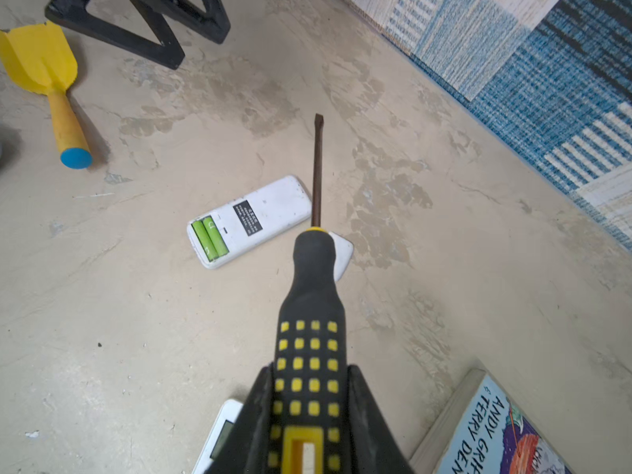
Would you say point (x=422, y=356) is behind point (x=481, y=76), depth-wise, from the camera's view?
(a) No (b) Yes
a
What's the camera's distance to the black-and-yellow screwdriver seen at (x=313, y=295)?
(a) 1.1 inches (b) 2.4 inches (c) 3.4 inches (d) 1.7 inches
c
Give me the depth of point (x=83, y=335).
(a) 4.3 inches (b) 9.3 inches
b
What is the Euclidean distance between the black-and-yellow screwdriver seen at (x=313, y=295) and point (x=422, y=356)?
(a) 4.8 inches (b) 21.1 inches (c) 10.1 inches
c
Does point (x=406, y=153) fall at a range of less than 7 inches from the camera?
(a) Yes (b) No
b
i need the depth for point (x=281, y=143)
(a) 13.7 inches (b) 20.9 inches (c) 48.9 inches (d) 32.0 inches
a
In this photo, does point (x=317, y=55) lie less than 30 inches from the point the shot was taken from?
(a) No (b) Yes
b
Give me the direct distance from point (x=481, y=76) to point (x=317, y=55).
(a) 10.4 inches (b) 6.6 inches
a
